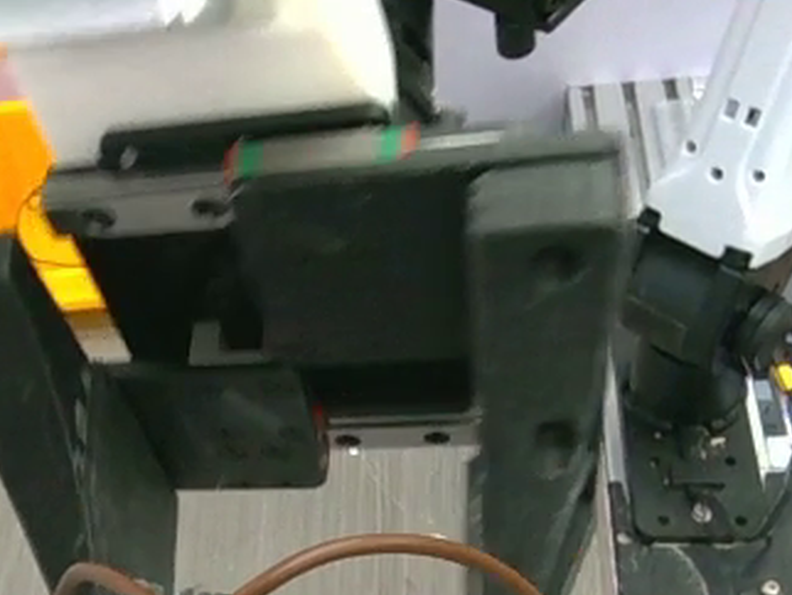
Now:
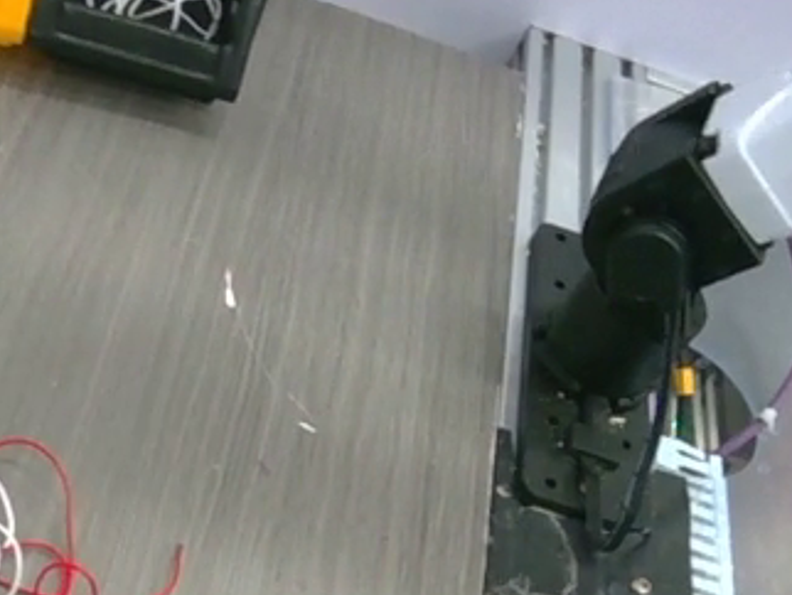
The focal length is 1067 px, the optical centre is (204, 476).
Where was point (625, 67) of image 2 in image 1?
[669, 88]
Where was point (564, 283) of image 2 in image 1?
[633, 336]
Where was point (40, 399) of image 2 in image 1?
[223, 583]
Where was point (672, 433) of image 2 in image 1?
[785, 430]
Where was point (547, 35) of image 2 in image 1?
[585, 89]
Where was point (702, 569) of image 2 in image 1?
out of view
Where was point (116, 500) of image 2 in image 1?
out of view
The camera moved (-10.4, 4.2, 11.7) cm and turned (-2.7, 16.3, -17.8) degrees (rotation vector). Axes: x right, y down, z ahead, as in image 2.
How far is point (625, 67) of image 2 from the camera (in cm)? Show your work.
In image 1: (669, 88)
Lens distortion: small
Without the rotation = (669, 88) rotated by (2.7, -16.3, 17.8) degrees = (442, 173)
Parallax in x = 442 - 625 = -183 px
Pixels from centre = 442 - 204 = 238 px
Depth = (focal length * move right - pixels from centre * move ahead) / parallax = (1067 * (-10.4) - 238 * 11.7) / (-183) = (-11096.8 - 2784.6) / (-183) = -13881.4 / (-183) = 75.9 cm
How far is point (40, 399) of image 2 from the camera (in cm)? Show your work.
In image 1: (223, 583)
Lens distortion: small
Without the rotation = (223, 583) rotated by (2.7, -16.3, 17.8) degrees = (-110, 489)
Parallax in x = -110 - 40 = -150 px
Pixels from centre = -110 - 204 = -314 px
Depth = (focal length * move right - pixels from centre * move ahead) / parallax = (1067 * (-10.4) - (-314) * 11.7) / (-150) = (-11096.8 - (-3673.8)) / (-150) = -7423 / (-150) = 49.5 cm
